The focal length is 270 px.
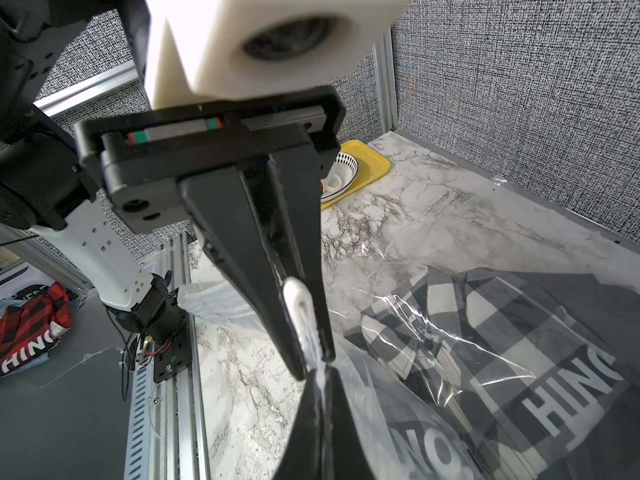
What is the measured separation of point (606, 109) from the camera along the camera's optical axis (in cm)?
41.0

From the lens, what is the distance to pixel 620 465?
0.285 meters

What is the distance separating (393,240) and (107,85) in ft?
2.272

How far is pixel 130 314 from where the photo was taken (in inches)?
18.66

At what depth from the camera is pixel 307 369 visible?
105 mm

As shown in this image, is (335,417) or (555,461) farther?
(555,461)

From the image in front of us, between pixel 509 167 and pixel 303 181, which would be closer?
pixel 303 181

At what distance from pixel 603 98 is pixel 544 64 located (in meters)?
0.108

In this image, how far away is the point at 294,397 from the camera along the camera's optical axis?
426 millimetres

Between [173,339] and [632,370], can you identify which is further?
[173,339]

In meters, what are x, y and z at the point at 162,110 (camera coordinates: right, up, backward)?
(-0.053, 0.041, -0.091)

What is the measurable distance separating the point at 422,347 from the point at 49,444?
26.37 inches

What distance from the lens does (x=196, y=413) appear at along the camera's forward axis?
0.458 metres

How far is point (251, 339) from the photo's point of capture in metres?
0.519

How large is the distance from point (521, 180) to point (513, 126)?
0.114 m

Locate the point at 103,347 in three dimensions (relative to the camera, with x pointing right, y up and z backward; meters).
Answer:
(-0.480, -0.221, -0.608)

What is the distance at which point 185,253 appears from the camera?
2.498ft

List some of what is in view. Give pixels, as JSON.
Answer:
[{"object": "folded checked shirt", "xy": [532, 373]}]
